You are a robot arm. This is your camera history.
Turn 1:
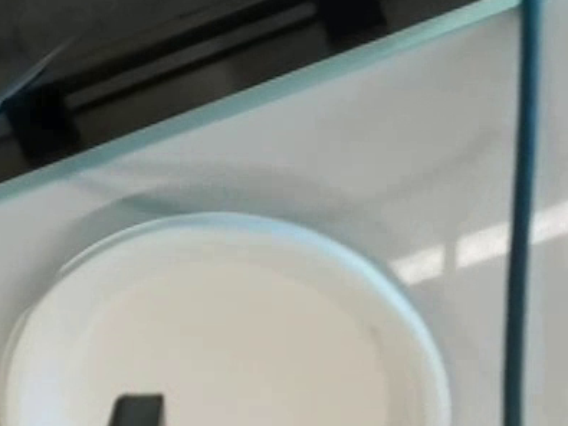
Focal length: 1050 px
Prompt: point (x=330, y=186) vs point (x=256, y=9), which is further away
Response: The more distant is point (x=256, y=9).

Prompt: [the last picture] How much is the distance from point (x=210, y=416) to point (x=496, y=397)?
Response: About 0.15 m apart.

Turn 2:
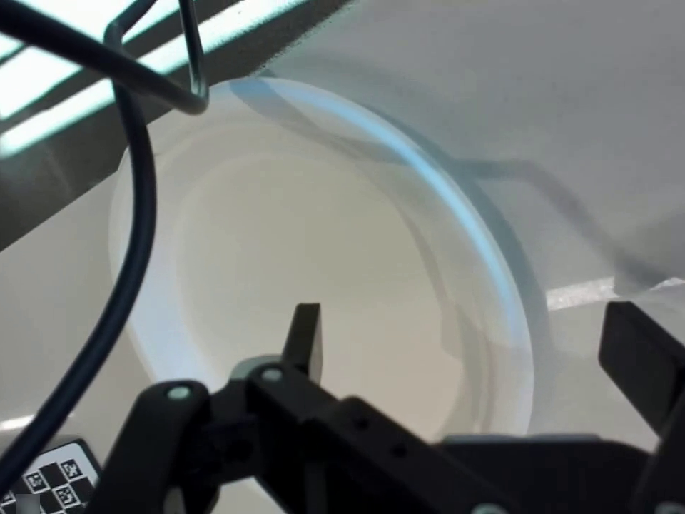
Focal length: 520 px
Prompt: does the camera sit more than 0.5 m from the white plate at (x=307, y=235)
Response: no

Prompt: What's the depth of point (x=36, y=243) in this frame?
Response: It's roughly 0.36 m from the lens.

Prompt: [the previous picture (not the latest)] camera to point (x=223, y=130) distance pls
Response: Around 0.49 m.

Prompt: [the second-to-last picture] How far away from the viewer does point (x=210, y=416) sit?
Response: Roughly 0.54 m from the viewpoint.

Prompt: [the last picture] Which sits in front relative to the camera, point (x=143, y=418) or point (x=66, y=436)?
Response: Point (x=143, y=418) is nearer.

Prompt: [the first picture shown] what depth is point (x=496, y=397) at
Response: Approximately 0.53 m.

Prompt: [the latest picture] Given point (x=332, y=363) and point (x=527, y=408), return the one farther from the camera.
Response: Point (x=332, y=363).

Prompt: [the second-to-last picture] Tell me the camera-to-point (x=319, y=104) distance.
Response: Around 0.49 m.

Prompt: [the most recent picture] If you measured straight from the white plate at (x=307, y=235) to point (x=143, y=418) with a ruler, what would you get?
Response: They're about 0.14 m apart.

